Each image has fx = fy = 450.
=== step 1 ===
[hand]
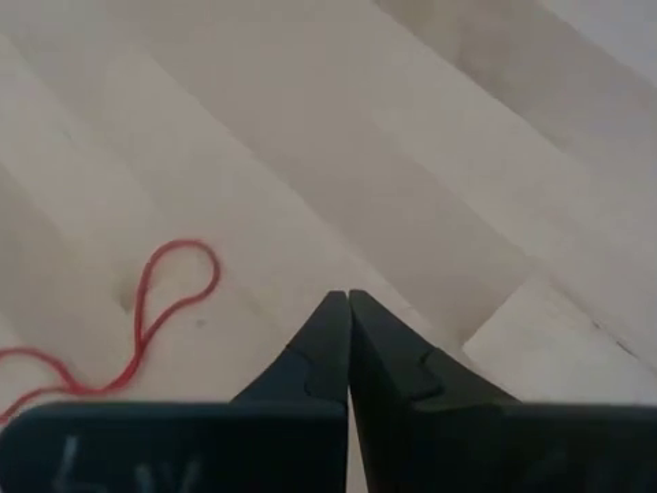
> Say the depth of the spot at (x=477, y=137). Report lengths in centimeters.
Approximately 20.2 cm.
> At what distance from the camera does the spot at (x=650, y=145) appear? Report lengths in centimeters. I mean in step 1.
Estimated at 19.4 cm.
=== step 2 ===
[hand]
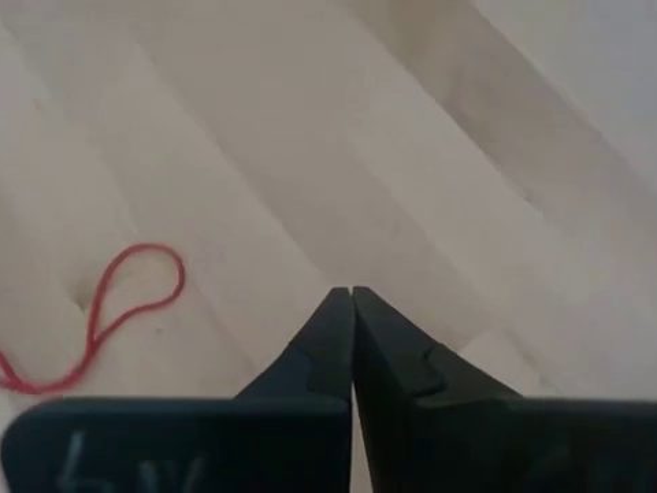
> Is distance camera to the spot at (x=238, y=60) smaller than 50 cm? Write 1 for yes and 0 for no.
1
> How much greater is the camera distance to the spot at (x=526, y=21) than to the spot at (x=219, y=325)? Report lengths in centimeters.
Looks like 3.2 cm.
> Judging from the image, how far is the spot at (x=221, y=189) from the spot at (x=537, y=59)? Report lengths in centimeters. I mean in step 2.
It's about 16.3 cm.
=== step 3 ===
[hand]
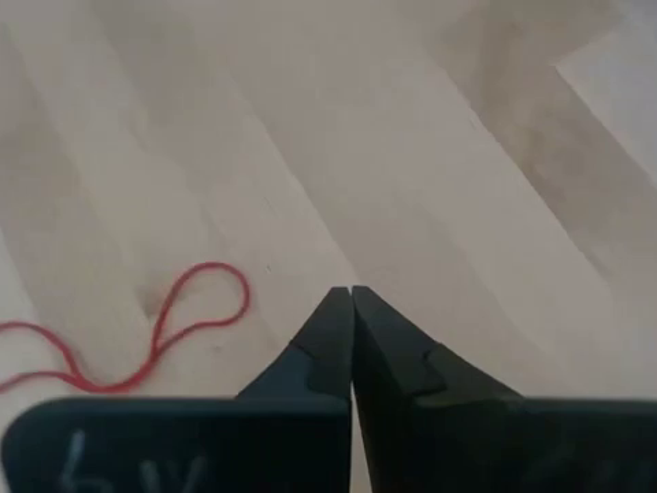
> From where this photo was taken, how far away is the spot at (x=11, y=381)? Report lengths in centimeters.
The spot at (x=11, y=381) sits about 19.4 cm away.
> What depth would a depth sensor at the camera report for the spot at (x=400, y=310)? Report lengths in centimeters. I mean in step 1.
Close to 19.1 cm.
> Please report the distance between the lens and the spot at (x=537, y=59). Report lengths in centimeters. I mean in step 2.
21.9 cm, roughly.
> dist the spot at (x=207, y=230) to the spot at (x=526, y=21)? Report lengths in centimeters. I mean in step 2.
Approximately 18.5 cm.
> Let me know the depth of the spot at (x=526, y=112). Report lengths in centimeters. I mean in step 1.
About 20.2 cm.
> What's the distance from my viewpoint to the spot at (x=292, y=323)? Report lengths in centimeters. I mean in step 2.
Approximately 19.2 cm.
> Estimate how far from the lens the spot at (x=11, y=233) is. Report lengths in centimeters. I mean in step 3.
It's roughly 21.2 cm from the lens.
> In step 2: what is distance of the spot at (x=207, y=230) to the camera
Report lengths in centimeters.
Roughly 19.9 cm.
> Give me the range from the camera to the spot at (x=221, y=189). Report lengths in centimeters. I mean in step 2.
About 20.3 cm from the camera.
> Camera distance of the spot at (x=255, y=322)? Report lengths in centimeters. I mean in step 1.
Roughly 19.5 cm from the viewpoint.
